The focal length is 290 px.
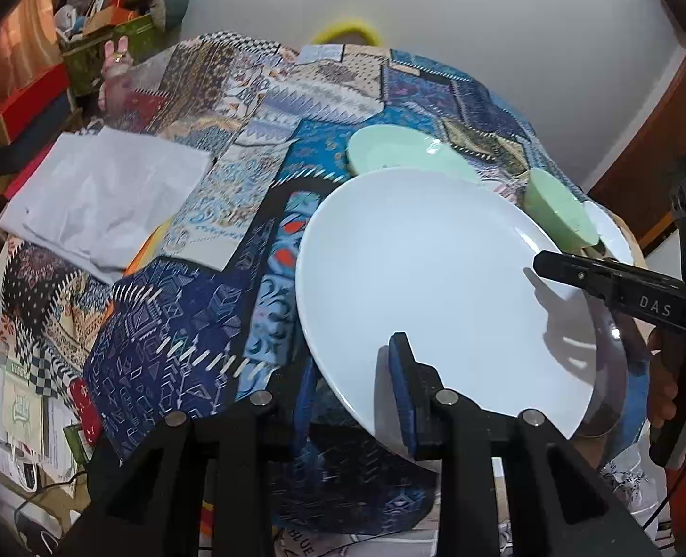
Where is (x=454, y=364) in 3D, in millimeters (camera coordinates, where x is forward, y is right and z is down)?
(132, 55, 43)

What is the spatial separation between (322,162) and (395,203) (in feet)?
0.511

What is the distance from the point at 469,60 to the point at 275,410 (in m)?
1.728

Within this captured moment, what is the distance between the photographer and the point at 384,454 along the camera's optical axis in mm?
150

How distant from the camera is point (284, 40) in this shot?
3.484ft

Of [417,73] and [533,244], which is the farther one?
[417,73]

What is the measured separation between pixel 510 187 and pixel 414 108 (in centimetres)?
22.7

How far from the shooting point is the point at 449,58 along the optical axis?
3.669ft

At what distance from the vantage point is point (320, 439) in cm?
15.2

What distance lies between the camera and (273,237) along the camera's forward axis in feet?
0.752

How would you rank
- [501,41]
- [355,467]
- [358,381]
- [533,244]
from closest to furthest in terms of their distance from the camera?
[358,381] < [355,467] < [533,244] < [501,41]

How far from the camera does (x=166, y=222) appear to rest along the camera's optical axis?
282 millimetres

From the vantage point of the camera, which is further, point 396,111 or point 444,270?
point 396,111

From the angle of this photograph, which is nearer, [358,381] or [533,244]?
[358,381]

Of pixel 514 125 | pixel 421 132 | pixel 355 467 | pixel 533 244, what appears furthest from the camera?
pixel 514 125

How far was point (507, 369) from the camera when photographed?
0.135m

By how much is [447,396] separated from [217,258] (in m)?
0.202

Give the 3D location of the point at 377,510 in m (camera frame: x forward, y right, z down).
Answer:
(0.136, 0.019, 0.144)

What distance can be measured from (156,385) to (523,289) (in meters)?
0.253

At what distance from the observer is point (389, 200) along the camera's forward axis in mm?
167

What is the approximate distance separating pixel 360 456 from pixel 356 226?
0.133 meters

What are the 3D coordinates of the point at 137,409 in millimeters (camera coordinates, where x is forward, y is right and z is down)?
(147, -142, 91)

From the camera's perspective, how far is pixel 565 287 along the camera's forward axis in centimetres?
16.5
